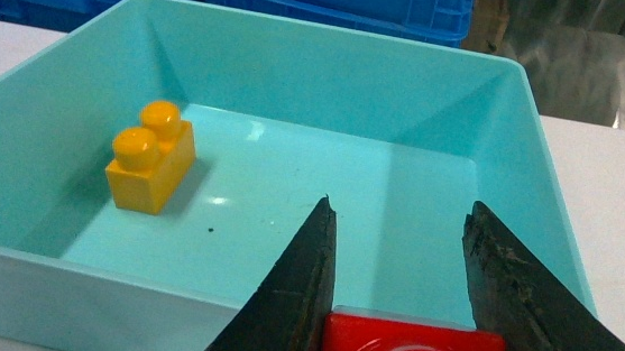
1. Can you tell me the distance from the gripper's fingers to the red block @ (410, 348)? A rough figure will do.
3 centimetres
